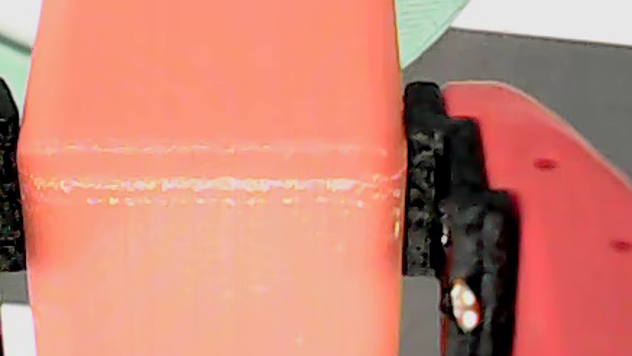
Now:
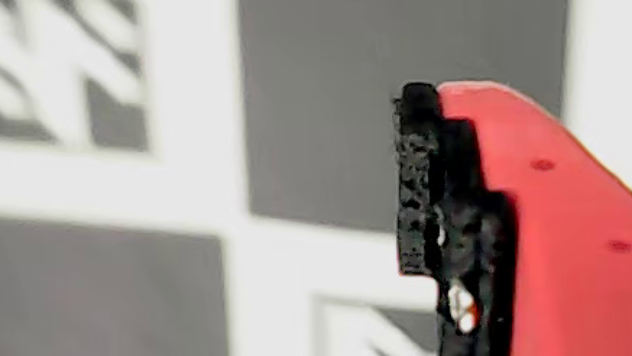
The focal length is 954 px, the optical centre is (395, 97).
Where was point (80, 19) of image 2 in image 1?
out of view
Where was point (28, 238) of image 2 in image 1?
out of view
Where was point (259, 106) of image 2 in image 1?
out of view
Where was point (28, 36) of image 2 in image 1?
out of view
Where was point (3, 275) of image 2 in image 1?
out of view
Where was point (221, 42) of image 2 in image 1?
out of view
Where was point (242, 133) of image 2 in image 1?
out of view
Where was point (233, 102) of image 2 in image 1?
out of view
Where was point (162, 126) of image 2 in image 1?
out of view
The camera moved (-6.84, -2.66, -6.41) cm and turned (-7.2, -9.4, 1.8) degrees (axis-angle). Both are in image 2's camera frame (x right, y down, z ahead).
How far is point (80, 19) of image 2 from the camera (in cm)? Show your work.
In image 1: out of view, so can't triangulate
Depth by eye ≈ 17.4 cm
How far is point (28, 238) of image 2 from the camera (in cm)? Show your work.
In image 1: out of view, so can't triangulate
Depth by eye ≈ 20.0 cm
